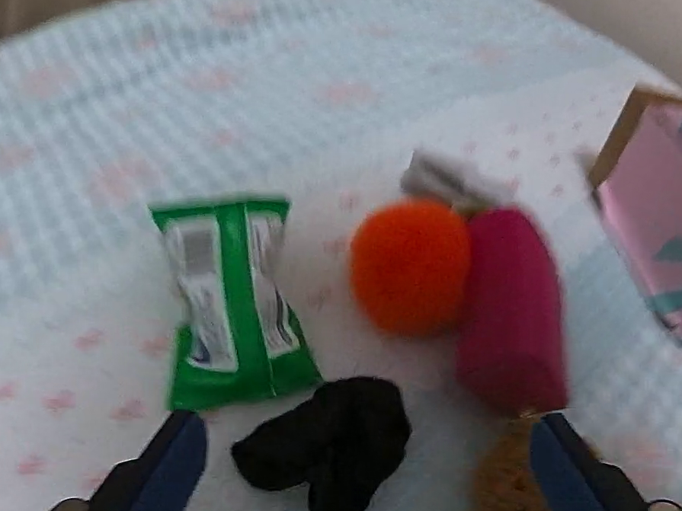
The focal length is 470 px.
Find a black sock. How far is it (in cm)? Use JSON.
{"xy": [328, 458], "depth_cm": 18.7}
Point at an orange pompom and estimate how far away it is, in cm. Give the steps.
Location: (412, 268)
Edges: (409, 197), (409, 337)
Span in the image = 337 - 197 = 140 px
Actual span ≈ 7.5 cm
Depth = focal length * actual span / span in the image = 470 * 7.5 / 140 = 25.2 cm
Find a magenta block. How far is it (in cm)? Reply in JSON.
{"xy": [511, 314], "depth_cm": 20.2}
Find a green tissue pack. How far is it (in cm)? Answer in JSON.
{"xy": [233, 302], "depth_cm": 20.9}
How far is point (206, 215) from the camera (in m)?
0.23
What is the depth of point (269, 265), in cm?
22.8
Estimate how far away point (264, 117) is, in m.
0.36
